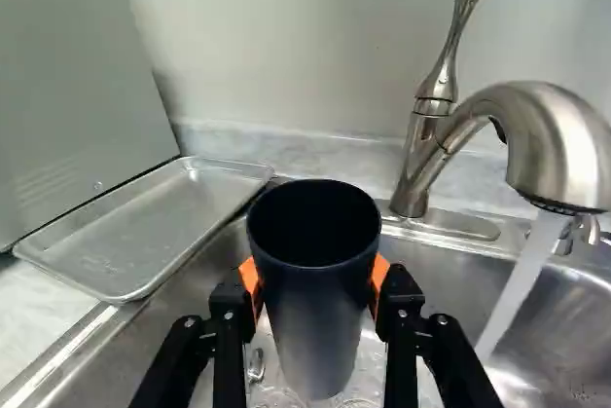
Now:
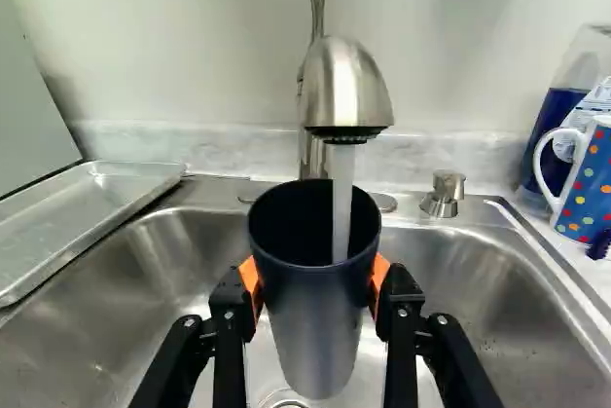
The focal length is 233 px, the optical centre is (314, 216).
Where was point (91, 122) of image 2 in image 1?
[189, 119]
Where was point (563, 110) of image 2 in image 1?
out of view
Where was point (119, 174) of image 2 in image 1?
[210, 170]
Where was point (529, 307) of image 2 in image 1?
out of view
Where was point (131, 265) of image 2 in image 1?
[230, 262]
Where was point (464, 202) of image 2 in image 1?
[575, 237]
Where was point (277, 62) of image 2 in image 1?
[381, 72]
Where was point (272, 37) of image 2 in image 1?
[381, 46]
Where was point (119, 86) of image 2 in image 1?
[218, 87]
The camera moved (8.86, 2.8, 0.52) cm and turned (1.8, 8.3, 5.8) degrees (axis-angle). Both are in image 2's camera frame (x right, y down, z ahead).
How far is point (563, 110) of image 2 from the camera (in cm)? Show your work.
Match in image 1: out of view, so can't triangulate
Depth by eye ≈ 28.5 cm
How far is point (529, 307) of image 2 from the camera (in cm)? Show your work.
Match in image 1: out of view, so can't triangulate
Depth by eye ≈ 25.0 cm
